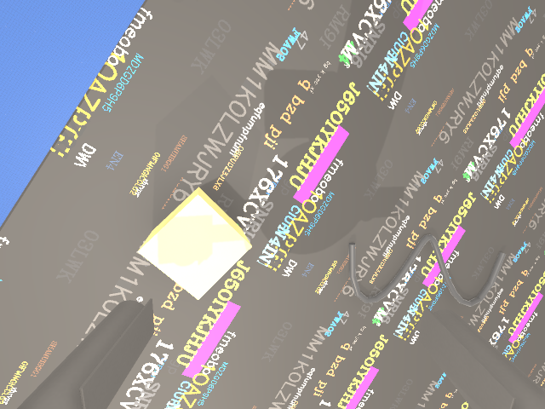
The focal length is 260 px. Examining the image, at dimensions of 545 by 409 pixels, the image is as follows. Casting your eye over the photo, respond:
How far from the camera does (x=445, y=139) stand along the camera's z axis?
23.9 centimetres

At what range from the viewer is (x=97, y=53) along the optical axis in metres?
0.920

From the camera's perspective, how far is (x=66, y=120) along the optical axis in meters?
0.927

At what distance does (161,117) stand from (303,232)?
0.451 ft

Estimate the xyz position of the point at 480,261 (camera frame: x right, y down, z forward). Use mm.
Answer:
(226, 61, 277)

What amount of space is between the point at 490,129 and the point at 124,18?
117.3 centimetres

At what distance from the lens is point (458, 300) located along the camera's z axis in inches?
10.69

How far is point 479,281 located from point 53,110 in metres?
1.263

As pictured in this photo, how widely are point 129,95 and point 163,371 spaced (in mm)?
206

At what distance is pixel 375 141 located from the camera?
220mm

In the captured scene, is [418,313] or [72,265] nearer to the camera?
[72,265]

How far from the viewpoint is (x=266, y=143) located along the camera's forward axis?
195 millimetres

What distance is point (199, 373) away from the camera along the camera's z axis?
210 mm

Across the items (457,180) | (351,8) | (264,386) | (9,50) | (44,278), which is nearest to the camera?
(44,278)

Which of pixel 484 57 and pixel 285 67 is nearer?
pixel 285 67

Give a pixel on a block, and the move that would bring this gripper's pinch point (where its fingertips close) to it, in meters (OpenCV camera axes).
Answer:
(196, 244), offset (-0.051, -0.023, 0.047)

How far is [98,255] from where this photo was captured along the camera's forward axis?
0.176 meters

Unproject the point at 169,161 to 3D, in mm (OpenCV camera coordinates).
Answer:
(-72, -30, 179)
